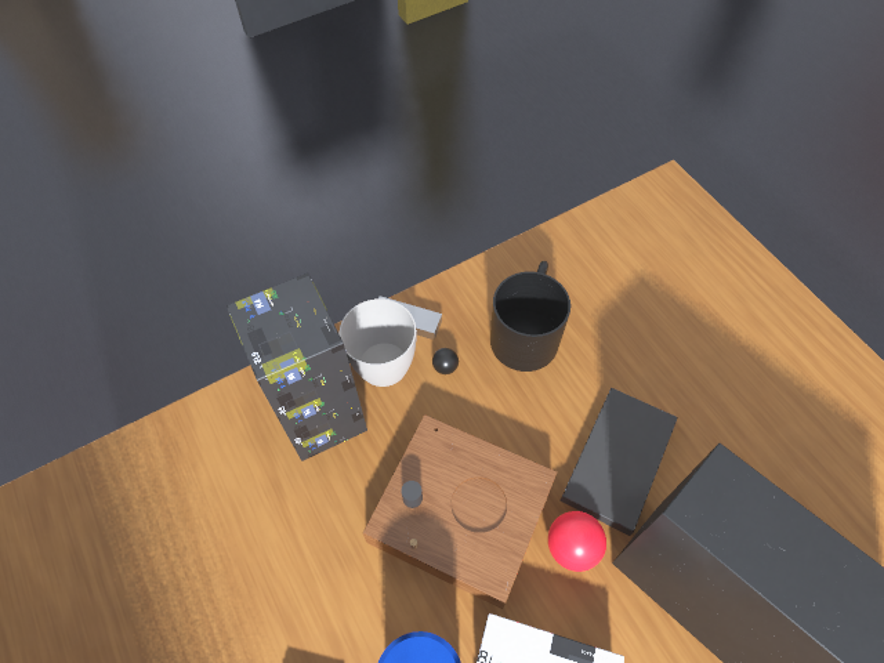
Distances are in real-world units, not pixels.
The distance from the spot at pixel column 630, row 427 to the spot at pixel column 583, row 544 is 148 millimetres.
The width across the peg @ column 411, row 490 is 19 millimetres.
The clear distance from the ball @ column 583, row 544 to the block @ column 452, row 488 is 13 millimetres.
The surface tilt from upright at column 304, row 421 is 0 degrees.
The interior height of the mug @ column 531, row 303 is 73 millimetres.
